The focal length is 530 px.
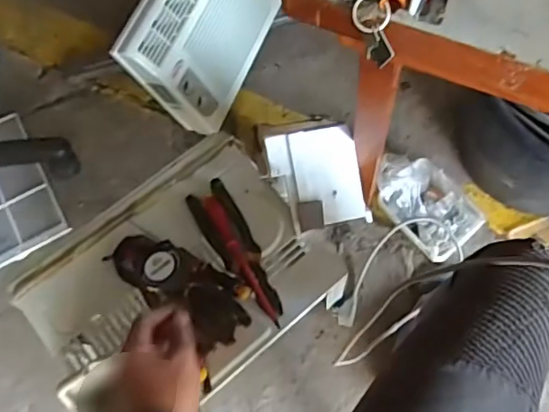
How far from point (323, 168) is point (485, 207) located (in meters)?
0.477

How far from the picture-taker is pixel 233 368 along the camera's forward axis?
802 millimetres

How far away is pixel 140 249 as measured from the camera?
2.571 feet

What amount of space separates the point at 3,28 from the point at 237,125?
634mm

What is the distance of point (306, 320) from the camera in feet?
3.516

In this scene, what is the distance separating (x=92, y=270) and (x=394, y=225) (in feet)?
1.862

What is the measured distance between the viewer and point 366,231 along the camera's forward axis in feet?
3.608

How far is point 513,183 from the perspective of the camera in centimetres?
97.2

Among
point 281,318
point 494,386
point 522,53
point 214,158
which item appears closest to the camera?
point 522,53

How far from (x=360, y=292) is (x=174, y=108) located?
0.544 meters

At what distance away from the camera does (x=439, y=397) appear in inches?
19.48

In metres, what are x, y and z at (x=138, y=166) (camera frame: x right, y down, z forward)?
(-0.297, -0.092, 1.244)

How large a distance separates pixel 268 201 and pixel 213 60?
1.276 feet

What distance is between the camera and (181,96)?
3.532 feet

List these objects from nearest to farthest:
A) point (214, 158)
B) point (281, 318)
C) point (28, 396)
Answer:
point (281, 318), point (214, 158), point (28, 396)

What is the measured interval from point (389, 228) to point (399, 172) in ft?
0.419

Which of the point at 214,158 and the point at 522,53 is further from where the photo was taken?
the point at 214,158

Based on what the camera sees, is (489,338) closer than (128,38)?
Yes

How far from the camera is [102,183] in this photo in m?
1.238

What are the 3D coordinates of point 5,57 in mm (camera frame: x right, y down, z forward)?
(-617, -352, 1324)

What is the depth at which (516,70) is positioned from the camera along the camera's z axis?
1.317 ft

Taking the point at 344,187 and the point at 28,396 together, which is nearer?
the point at 344,187

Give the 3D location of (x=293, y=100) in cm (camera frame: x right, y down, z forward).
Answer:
(5.2, -25.2, 124.5)
